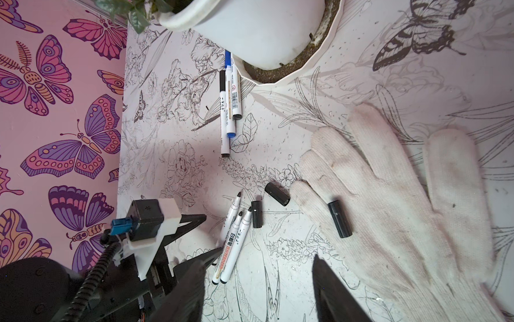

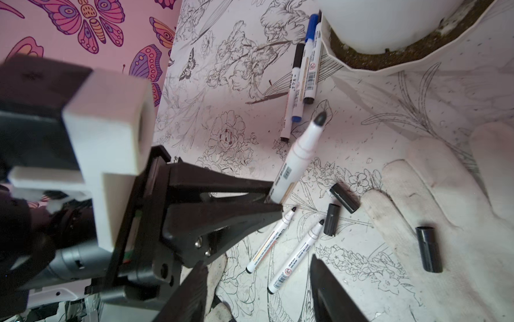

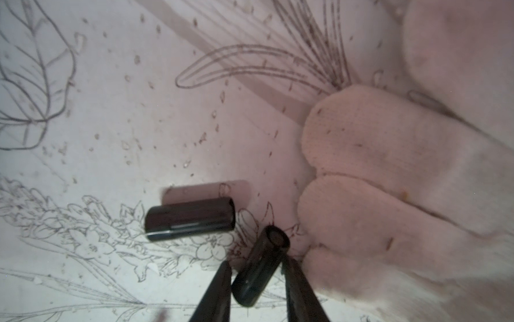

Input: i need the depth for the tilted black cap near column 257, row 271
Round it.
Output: 3in
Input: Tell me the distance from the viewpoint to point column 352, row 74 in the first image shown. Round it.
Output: 8in
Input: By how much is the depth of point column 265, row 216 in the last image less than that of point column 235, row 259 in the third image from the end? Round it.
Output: 8in
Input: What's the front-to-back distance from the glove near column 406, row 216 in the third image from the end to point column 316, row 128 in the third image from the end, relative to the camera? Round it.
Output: 2in
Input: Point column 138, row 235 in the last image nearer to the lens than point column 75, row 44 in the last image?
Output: Nope
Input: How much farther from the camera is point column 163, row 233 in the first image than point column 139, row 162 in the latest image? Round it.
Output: 5in
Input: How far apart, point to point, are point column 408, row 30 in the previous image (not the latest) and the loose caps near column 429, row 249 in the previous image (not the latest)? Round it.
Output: 7in
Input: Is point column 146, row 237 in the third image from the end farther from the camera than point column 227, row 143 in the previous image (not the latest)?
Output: Nope
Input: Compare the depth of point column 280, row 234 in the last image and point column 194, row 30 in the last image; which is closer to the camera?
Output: Point column 194, row 30 in the last image
